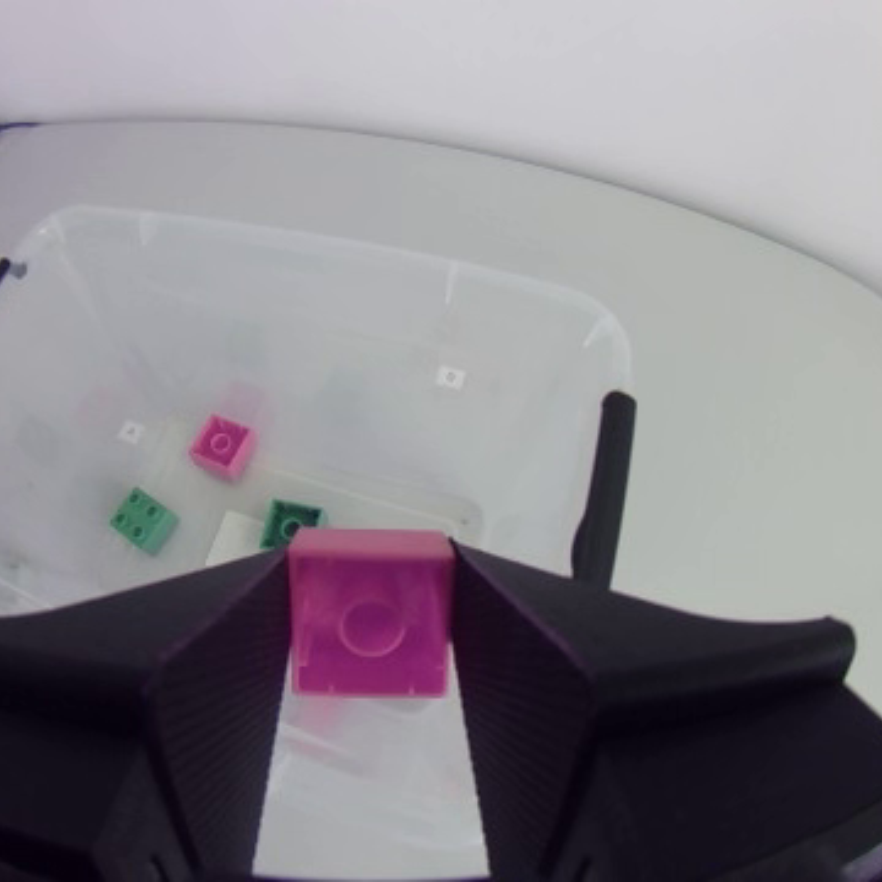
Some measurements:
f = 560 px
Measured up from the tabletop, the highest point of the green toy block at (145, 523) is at 2.5 centimeters.
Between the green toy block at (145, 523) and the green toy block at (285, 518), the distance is 9.0 centimeters.
